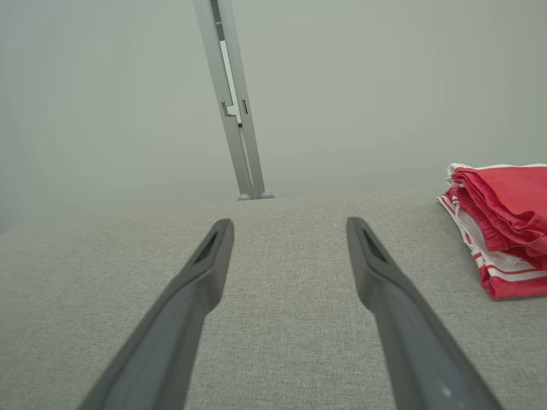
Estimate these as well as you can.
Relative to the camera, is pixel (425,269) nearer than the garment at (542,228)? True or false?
false
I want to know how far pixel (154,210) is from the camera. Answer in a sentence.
Pixel (154,210) sits about 52.1 centimetres away.
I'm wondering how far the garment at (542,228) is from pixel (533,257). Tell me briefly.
5.2 centimetres or so.
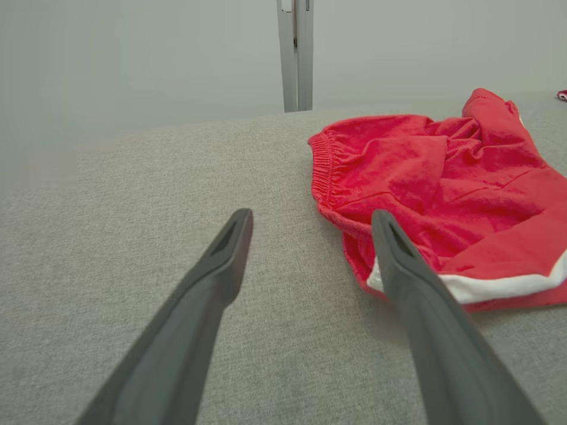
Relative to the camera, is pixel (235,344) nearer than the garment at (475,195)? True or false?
true
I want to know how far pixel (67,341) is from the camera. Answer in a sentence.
Pixel (67,341) sits about 17.4 centimetres away.
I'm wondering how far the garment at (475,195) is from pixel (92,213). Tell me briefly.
31.9 centimetres or so.
